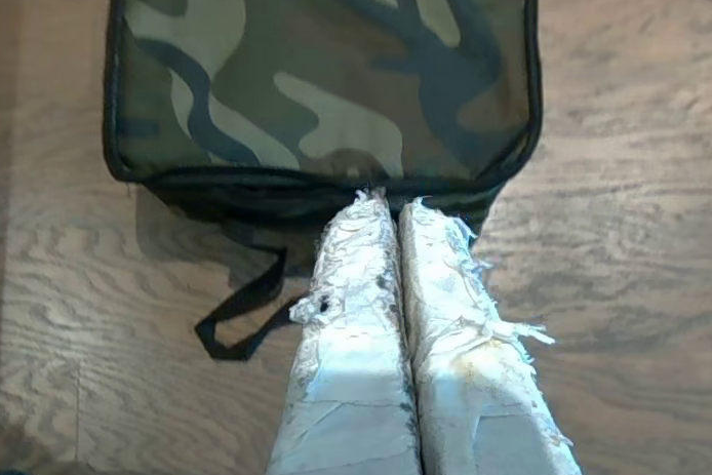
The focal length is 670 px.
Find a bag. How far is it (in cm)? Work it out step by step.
Position in the image: (325, 62)
Opposite edges: (107, 69), (539, 71)
Size in pixels = sqrt((539 - 107)^2 + (71 - 69)^2) = 432 px
Actual size: about 31.2 cm
Depth = focal length * actual size / size in pixels = 670 * 31.2 / 432 = 48.4 cm
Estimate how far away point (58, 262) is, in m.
0.65
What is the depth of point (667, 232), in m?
0.62
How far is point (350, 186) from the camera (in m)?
0.47
